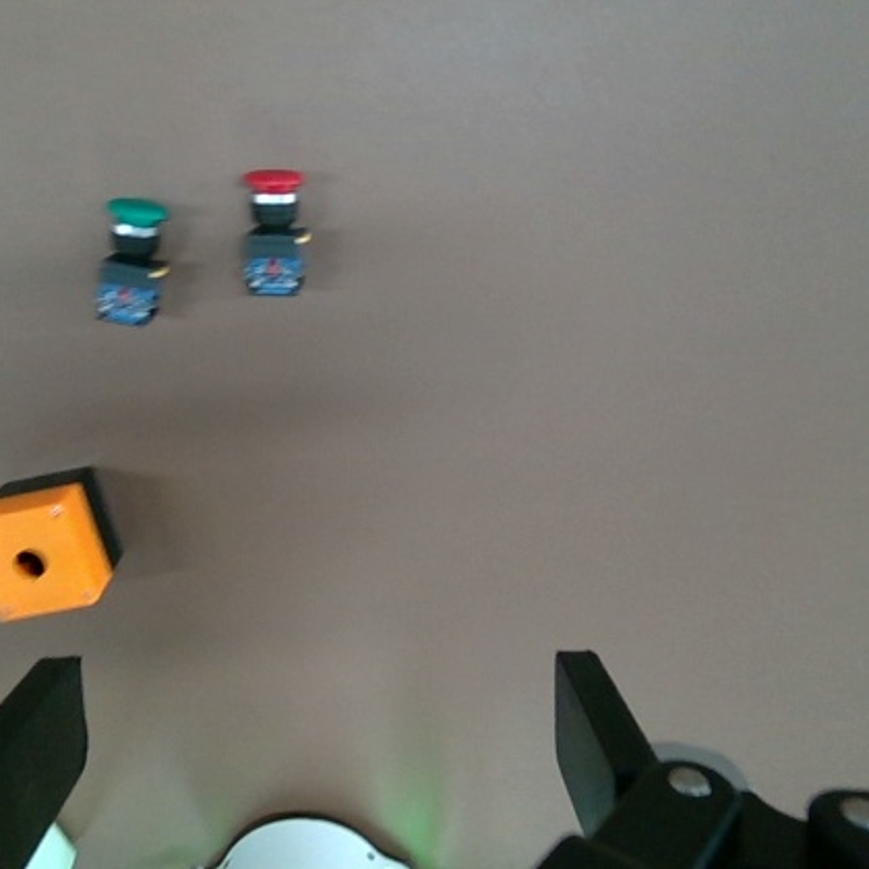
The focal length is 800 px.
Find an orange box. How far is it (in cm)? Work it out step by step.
Pixel: (36, 547)
Endpoints: (25, 489), (58, 611)
Size in the image = sqrt((58 - 25)^2 + (611 - 489)^2) = 126 px
Actual size: about 8.7 cm
Distance from the camera = focal length * actual size / size in the image = 800 * 8.7 / 126 = 55.2 cm
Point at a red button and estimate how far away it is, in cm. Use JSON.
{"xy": [274, 232], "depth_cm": 51.9}
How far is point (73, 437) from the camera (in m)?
0.581
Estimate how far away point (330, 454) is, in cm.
58.6
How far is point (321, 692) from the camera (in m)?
0.650
